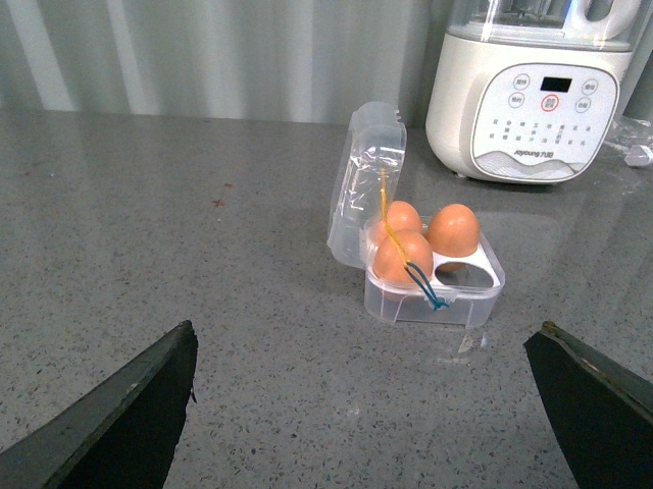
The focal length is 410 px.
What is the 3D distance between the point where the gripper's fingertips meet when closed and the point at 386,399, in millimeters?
155

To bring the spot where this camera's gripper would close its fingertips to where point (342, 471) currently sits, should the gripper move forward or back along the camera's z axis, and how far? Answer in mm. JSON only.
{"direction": "forward", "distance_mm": 100}

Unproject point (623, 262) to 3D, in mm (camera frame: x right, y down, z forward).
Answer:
(289, 11, 391)

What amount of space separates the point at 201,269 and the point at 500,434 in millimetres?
251

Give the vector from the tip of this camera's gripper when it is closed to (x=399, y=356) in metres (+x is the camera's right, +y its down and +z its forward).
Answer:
(0.040, 0.048, 0.168)

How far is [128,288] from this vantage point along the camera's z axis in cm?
31.8

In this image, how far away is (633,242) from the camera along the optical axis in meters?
0.424

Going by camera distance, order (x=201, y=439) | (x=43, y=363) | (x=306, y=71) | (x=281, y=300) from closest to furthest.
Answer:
(x=201, y=439) < (x=43, y=363) < (x=281, y=300) < (x=306, y=71)

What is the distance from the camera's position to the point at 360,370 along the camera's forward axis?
258 mm

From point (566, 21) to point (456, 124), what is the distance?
16.2 centimetres

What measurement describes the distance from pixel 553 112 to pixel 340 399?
0.400 metres

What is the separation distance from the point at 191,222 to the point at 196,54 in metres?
0.426

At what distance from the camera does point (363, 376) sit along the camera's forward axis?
0.833 ft

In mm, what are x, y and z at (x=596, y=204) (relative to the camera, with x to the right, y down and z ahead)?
(339, -58, 506)

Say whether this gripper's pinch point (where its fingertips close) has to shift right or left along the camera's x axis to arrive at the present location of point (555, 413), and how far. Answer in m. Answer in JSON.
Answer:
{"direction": "right", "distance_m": 0.043}

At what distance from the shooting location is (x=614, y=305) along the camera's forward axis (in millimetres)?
330

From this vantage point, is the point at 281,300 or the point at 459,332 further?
the point at 281,300

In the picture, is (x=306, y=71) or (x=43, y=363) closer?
(x=43, y=363)

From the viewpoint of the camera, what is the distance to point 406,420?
228mm

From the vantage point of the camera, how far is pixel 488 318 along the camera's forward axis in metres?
0.309

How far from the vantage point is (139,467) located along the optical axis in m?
0.075

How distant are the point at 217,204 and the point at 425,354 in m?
0.285

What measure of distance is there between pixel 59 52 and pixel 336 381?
777 mm

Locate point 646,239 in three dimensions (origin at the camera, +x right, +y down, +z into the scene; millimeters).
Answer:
(344, -12, 432)

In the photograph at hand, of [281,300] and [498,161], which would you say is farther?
[498,161]

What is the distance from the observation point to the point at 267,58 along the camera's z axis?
69.3 centimetres

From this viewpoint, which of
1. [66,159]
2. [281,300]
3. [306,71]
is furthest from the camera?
[306,71]
